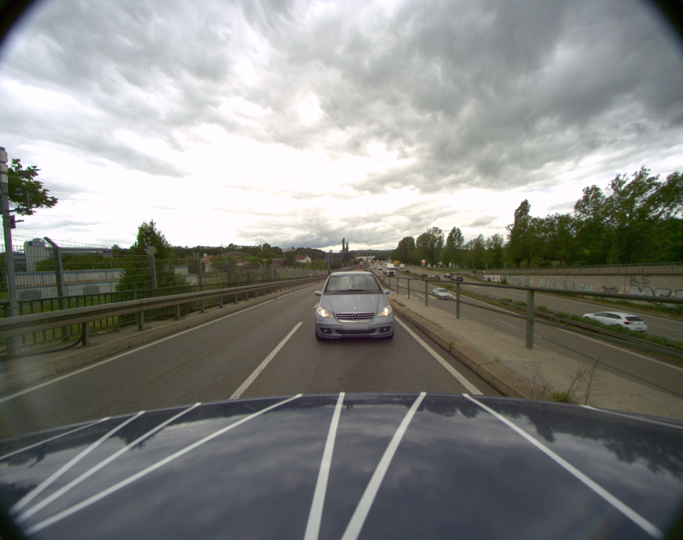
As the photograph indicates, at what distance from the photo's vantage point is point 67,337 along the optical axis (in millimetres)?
5256

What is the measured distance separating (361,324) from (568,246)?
61.4 meters

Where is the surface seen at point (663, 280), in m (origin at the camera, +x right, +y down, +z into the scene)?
(34.75, 0.82, 26.01)

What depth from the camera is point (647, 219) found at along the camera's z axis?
3966 centimetres

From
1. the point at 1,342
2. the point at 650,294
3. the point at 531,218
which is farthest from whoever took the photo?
the point at 531,218

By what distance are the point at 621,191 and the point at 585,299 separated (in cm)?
2754

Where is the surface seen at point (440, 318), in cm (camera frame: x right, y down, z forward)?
(296, 139, 731)

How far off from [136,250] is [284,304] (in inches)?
274

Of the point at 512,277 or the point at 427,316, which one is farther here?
the point at 512,277

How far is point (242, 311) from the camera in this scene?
10768mm

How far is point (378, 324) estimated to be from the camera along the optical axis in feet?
16.9

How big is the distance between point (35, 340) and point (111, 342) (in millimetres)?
1708

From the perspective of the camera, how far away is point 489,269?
71.3 metres

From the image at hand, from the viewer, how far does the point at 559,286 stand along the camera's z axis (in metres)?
39.2

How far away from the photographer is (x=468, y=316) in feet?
83.4

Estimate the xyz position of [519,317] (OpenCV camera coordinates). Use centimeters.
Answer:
(1848, 464, 2509)

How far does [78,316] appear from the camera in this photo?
4697mm

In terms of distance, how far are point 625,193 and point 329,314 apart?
60926mm

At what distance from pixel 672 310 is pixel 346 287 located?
38.8m

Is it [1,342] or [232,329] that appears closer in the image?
[1,342]

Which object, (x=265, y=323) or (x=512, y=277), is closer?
(x=265, y=323)

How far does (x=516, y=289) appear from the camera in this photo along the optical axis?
45158mm

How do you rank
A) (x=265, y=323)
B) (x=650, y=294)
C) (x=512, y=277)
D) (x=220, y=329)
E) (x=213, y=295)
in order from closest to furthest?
(x=220, y=329) < (x=265, y=323) < (x=213, y=295) < (x=650, y=294) < (x=512, y=277)
